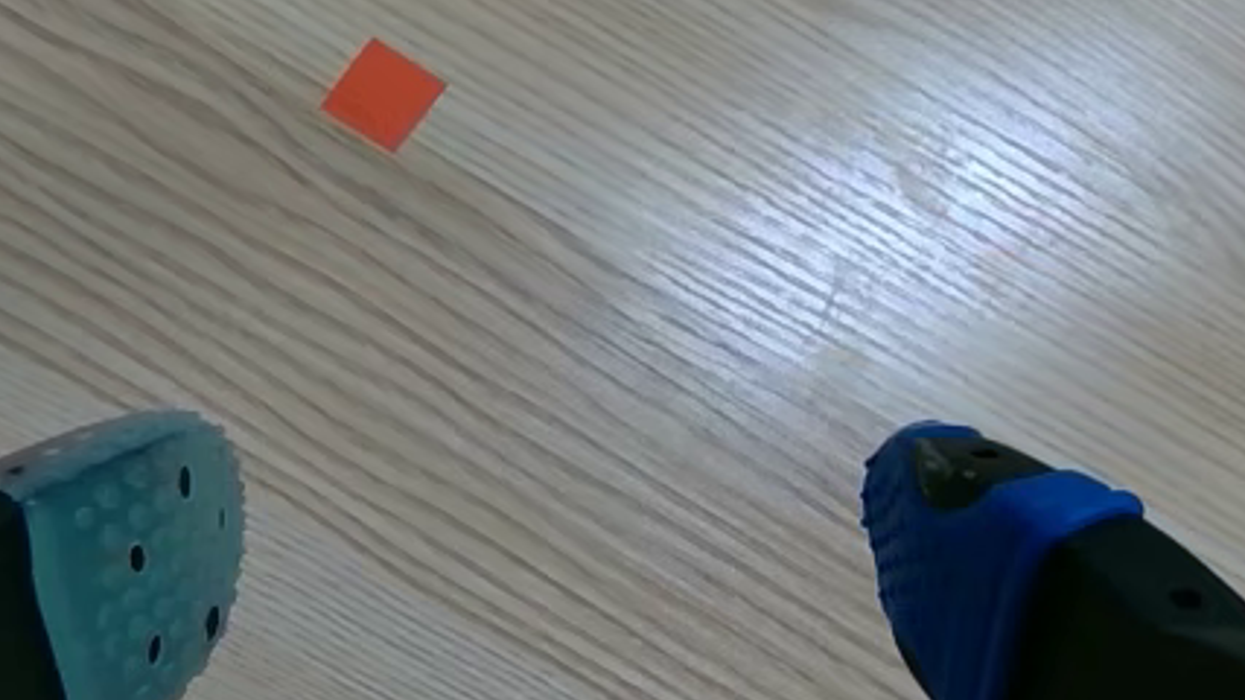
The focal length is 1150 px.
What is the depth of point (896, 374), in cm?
26.0
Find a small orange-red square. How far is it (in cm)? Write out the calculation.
Pixel: (386, 94)
Edge pixels: (344, 70), (422, 121)
Size in pixels = sqrt((422 - 344)^2 + (121 - 70)^2) = 93 px
True size: about 2.0 cm
Distance from the camera = focal length * true size / size in pixels = 1150 * 2.0 / 93 = 24.7 cm
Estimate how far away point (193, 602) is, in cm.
11.9
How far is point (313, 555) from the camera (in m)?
0.233
